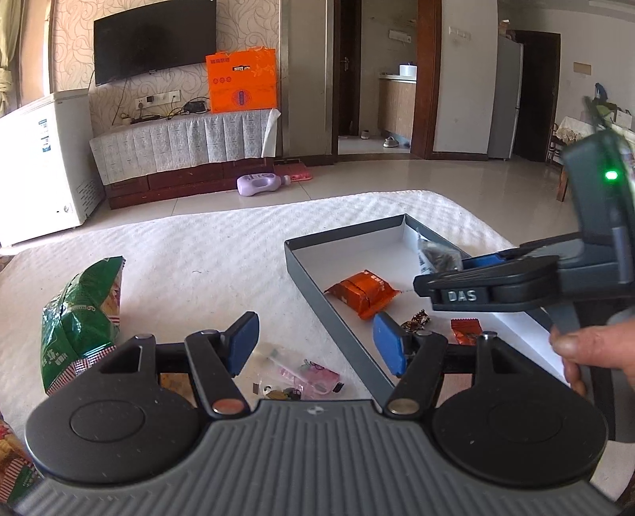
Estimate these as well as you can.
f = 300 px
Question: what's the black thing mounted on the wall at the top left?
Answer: a flat-screen tv

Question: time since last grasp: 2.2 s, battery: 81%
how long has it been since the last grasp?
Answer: 2.2 s

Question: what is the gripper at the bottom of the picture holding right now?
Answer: nothing, its jaws are open

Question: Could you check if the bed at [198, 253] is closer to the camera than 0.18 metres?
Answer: No.

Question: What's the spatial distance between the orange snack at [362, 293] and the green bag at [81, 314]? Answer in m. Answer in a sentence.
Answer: Measured in 3D, the distance from the orange snack at [362, 293] to the green bag at [81, 314] is 0.26 metres.

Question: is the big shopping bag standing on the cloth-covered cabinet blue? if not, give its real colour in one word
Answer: orange

